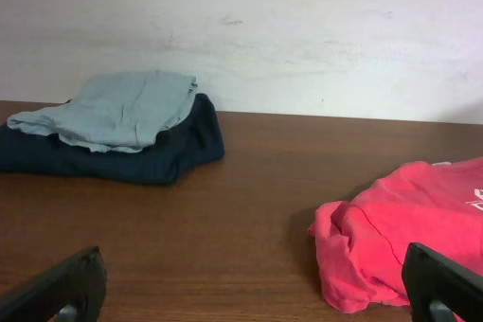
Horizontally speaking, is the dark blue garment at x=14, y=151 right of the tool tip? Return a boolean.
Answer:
False
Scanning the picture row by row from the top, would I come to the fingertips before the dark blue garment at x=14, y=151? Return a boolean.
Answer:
False.
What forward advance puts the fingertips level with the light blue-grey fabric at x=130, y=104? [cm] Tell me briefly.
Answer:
That'd be 34.8 cm.
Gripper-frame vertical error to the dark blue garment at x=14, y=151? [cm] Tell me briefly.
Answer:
Shift 10.1 cm down.
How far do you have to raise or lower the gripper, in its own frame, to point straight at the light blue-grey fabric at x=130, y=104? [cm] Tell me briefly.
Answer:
You'd move 5.9 cm down.
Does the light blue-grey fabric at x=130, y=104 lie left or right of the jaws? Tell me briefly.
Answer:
Left, no doubt.
